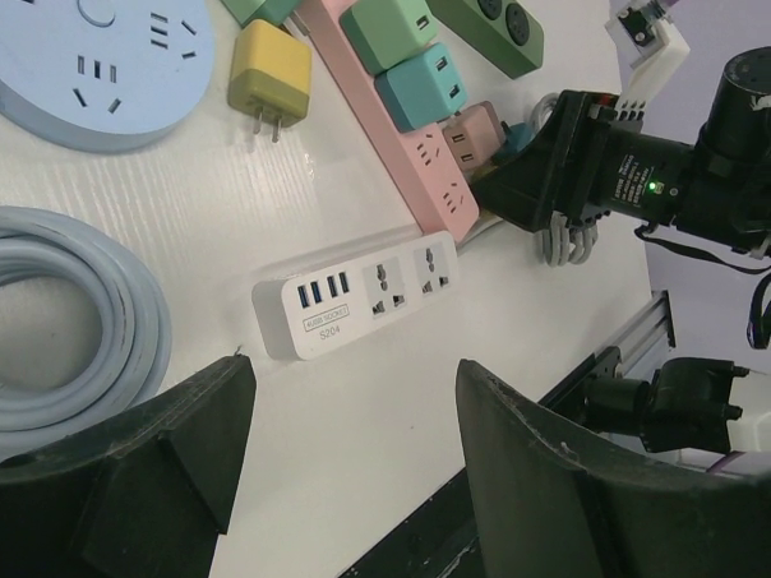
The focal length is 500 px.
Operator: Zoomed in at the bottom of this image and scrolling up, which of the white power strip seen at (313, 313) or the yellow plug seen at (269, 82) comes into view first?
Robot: The white power strip.
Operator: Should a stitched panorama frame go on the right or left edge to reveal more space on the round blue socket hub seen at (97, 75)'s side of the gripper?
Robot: Left.
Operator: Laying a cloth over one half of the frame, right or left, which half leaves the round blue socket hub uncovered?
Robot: Right.
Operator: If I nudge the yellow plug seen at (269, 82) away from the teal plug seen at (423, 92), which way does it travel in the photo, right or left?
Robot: Left.
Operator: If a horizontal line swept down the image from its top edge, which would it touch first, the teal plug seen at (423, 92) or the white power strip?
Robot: The teal plug.
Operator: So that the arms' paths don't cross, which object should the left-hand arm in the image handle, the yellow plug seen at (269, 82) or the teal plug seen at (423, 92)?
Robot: The yellow plug.
